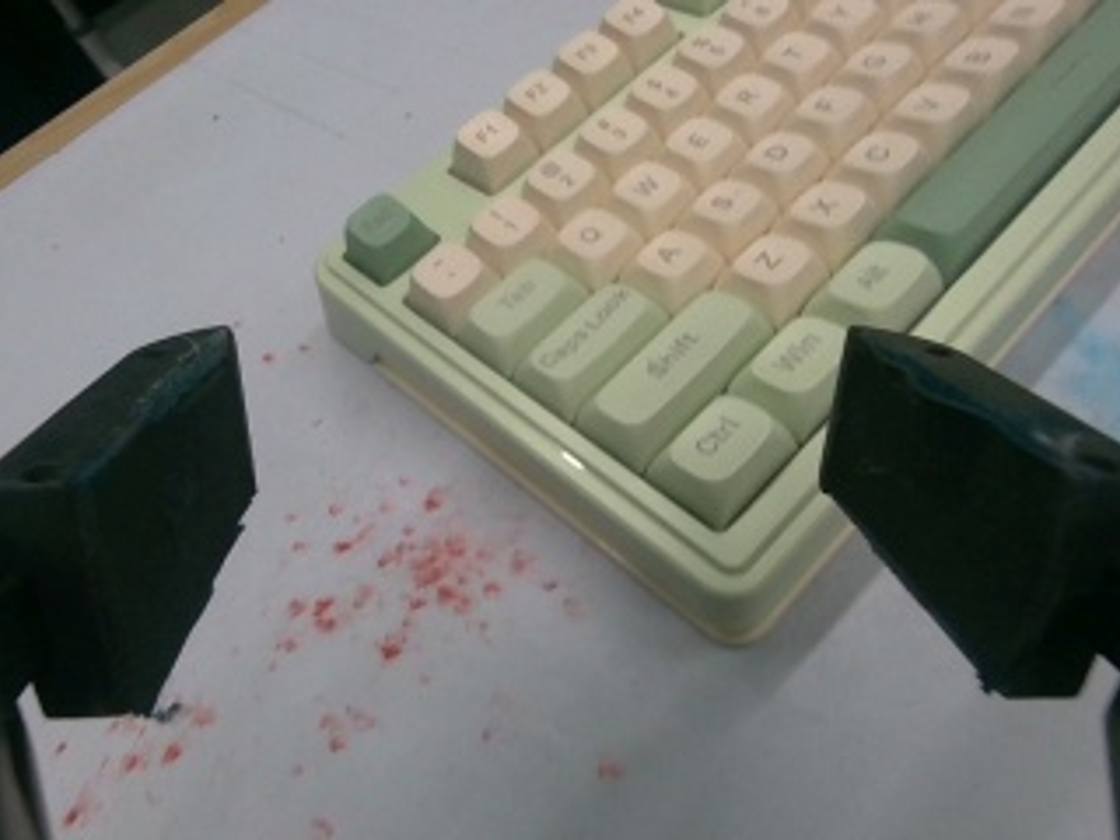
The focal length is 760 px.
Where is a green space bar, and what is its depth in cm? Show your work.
Location: (981, 183)
Opposite edges: (1015, 90), (1074, 150)
Size in the image = √((1074 - 1015)² + (150 - 90)²) = 84 px
Actual size ≈ 1.8 cm
Depth = focal length × actual size / size in the image = 760 × 1.8 / 84 = 16.3 cm
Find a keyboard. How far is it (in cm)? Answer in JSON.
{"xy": [771, 169], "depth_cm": 17.0}
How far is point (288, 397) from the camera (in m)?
0.219
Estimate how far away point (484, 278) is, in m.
0.175
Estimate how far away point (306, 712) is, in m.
0.160
